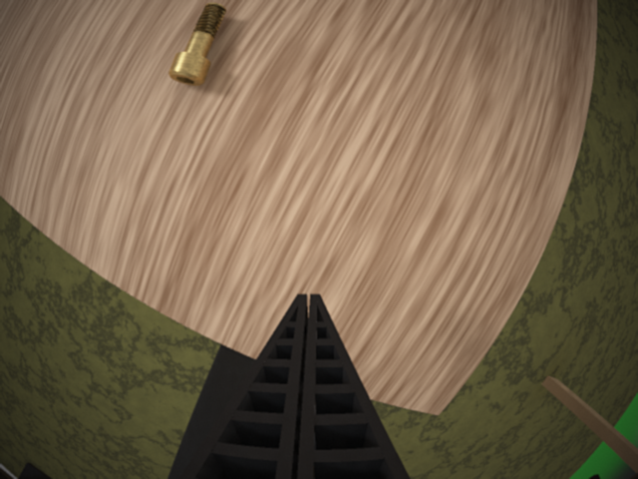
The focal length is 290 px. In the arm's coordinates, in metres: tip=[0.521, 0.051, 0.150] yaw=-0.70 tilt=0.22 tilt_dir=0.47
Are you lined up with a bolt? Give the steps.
Bolt: at (198, 48)
Where the gripper would land: (302, 248)
Gap right in the picture: about -0.063 m
Gap up in the picture: about 0.130 m
Picture right, in the arm's axes = (cos(yaw), sin(yaw)) = (cos(-0.70), sin(-0.70)) = (0.765, -0.644)
Picture up, in the arm's axes = (-sin(yaw), cos(yaw)) = (0.644, 0.765)
Move = gap right * picture right + gap up * picture up = -0.063 * (0.765, -0.644) + 0.130 * (0.644, 0.765) = (0.036, 0.140) m
New position = tip + move = (0.521, 0.051) + (0.036, 0.140) = (0.557, 0.191) m
Distance to move = sqrt(0.036^2 + 0.140^2) = 0.145 m
Lined up (within 0.02 m)? 0.145 >= 0.02, so no
